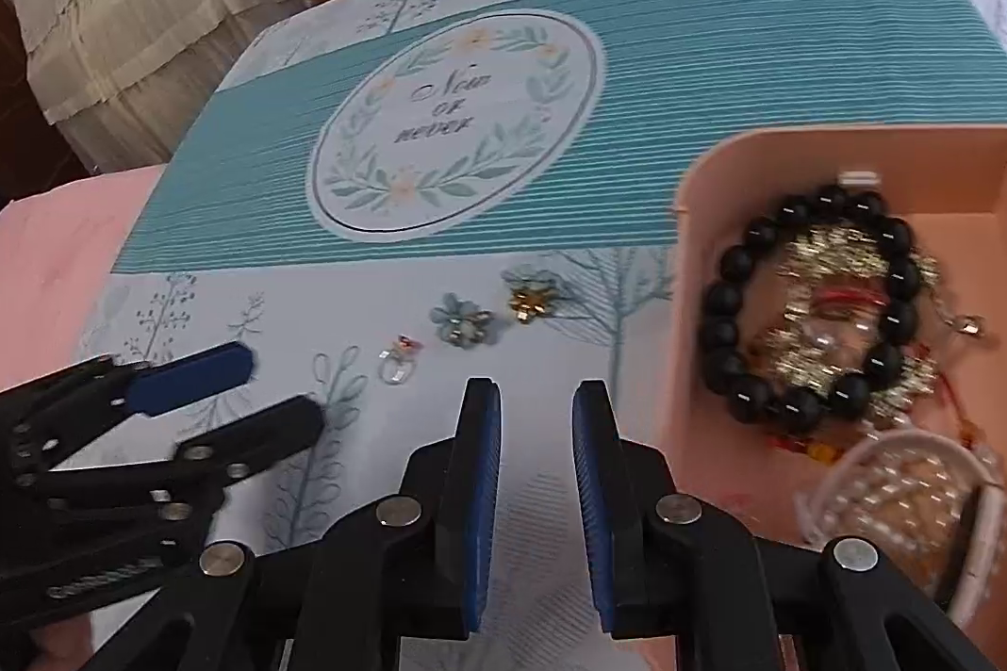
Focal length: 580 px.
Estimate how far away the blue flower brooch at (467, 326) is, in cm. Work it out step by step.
Real size ≈ 2.9 cm
Opposite edges: (432, 310), (494, 339)
Size in the image = sqrt((494 - 432)^2 + (339 - 310)^2) = 68 px
Depth = focal length * real size / size in the image = 580 * 2.9 / 68 = 24.7 cm
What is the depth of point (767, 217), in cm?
20.8
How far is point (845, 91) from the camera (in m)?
0.245
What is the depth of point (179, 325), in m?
0.329
